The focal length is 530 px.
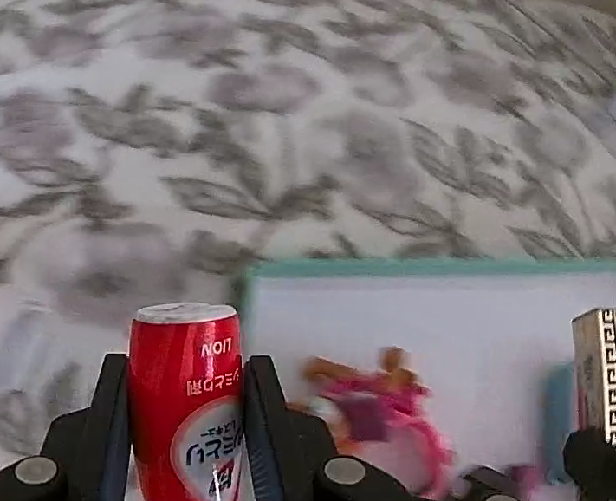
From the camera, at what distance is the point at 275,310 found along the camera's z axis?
0.271m

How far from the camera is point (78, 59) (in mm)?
319

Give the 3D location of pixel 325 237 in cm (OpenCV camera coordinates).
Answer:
(1.0, -0.7, 29.4)

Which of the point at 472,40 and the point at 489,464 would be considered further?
the point at 472,40

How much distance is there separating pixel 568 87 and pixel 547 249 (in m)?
0.166

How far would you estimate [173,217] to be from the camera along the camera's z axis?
10.91 inches

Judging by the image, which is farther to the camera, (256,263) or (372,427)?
(256,263)

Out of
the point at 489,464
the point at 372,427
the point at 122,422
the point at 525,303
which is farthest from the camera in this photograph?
the point at 525,303

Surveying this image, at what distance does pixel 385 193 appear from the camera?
12.51 inches

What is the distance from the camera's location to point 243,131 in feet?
1.030

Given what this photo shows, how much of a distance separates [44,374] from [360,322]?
0.164 m

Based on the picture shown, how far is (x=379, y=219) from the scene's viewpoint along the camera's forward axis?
12.16 inches

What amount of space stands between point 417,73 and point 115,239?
0.243 meters

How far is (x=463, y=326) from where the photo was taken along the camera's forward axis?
0.287m

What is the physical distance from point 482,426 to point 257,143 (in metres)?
0.206

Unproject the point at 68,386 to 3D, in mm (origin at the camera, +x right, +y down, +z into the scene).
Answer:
(-115, 68, 237)

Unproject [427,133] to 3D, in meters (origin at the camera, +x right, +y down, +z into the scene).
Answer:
(0.080, -0.074, 0.337)

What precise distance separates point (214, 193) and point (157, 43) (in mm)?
129

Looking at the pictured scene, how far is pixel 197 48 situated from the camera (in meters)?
0.342

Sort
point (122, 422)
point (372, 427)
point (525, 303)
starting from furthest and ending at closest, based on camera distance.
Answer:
point (525, 303) → point (372, 427) → point (122, 422)

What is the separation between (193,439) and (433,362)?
19.5cm

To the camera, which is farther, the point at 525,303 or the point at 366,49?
the point at 366,49

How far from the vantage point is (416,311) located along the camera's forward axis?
28.5 centimetres
